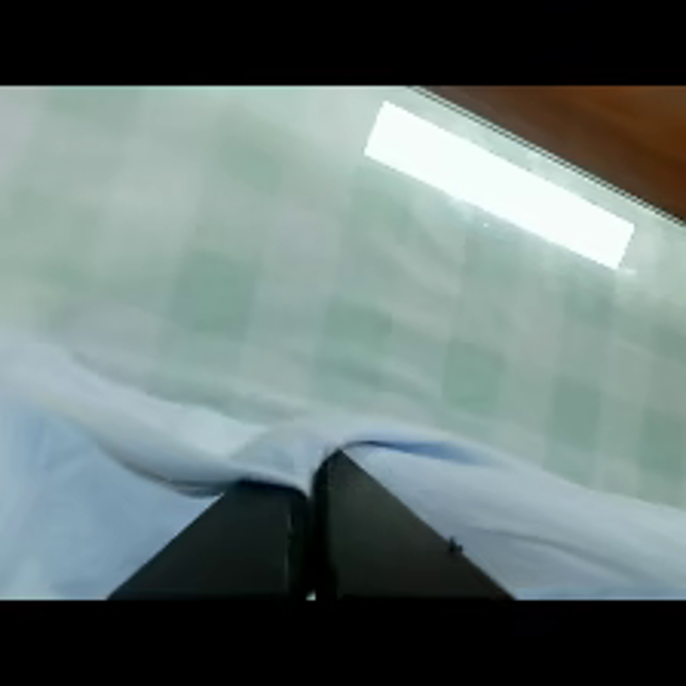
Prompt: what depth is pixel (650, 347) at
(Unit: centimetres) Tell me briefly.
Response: In this image, the depth of pixel (650, 347) is roughly 47.7 centimetres.

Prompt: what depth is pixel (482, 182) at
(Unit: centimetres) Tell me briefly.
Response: In this image, the depth of pixel (482, 182) is roughly 43.8 centimetres.

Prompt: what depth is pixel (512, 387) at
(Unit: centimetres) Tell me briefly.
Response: In this image, the depth of pixel (512, 387) is roughly 42.3 centimetres.

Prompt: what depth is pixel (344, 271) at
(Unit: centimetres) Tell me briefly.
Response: In this image, the depth of pixel (344, 271) is roughly 38.7 centimetres.

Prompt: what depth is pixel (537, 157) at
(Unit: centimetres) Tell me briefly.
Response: In this image, the depth of pixel (537, 157) is roughly 46.1 centimetres.

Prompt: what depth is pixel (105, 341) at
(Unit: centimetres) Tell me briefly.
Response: In this image, the depth of pixel (105, 341) is roughly 32.8 centimetres.

